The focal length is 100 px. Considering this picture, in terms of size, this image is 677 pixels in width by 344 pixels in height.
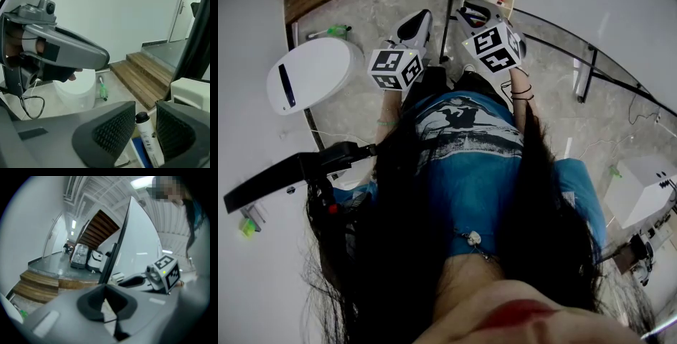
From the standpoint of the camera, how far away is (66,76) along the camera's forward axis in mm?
145

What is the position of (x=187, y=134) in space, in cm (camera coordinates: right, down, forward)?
(4.9, 3.8, 5.3)

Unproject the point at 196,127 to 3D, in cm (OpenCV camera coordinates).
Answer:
(5.1, 3.2, 4.8)

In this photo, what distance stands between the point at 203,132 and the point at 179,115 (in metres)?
0.02

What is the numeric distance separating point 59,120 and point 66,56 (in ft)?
0.20

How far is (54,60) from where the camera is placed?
4.10 inches

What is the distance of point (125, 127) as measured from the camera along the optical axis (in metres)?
0.10

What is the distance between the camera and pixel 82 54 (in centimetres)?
11.1

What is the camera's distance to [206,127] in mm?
43

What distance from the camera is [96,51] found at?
116 mm

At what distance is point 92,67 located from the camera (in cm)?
12.2

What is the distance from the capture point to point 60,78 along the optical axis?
0.15m

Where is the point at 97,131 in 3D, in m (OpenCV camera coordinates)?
(-0.006, 0.032, 0.073)

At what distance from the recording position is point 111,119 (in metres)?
0.08
